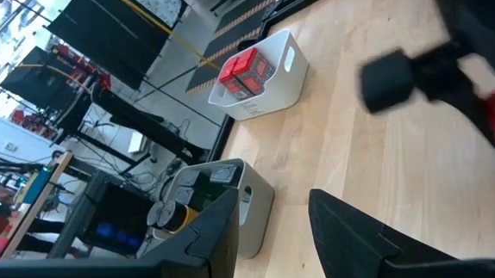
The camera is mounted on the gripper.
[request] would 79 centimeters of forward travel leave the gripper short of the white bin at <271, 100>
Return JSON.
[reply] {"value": false}
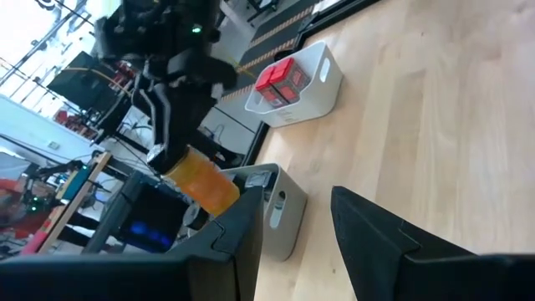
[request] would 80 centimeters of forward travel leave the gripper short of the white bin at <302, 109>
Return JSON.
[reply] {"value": false}
